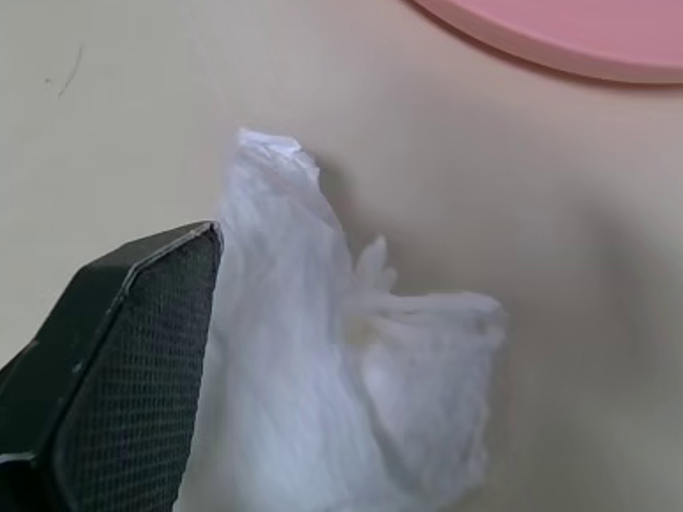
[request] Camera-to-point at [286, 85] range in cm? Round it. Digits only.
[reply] 20
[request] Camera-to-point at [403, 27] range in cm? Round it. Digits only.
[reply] 21
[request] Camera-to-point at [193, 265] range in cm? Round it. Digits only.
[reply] 9
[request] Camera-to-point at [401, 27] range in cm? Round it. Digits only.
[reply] 21
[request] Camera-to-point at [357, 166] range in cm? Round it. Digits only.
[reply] 18
